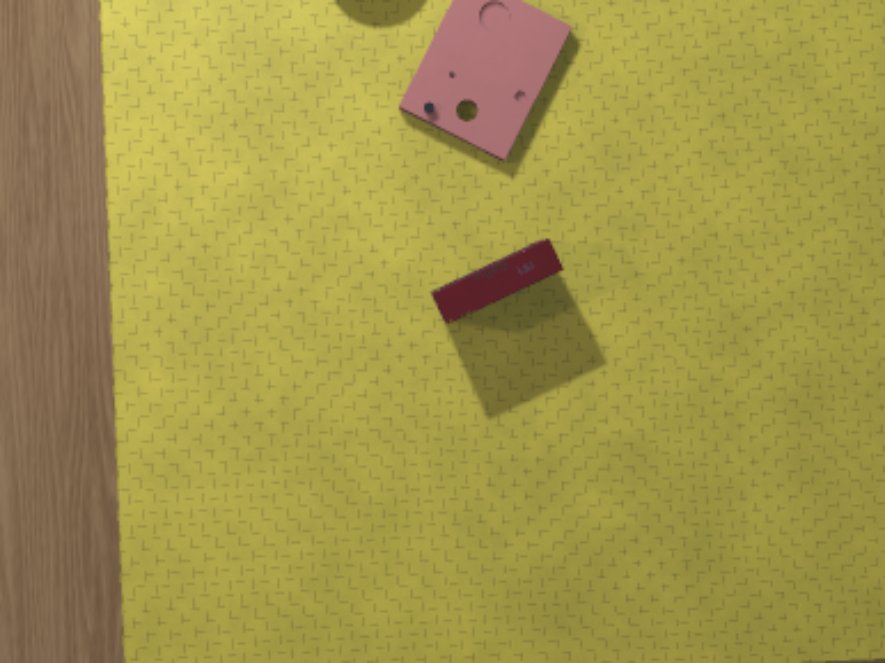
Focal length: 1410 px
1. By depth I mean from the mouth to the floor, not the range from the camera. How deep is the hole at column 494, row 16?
0.3 cm
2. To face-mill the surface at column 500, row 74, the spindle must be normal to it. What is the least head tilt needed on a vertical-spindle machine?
0°
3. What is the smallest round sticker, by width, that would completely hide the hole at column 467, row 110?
1.8 cm
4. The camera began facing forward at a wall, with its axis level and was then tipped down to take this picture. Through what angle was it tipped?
87°
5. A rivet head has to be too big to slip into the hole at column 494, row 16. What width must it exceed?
2.6 cm
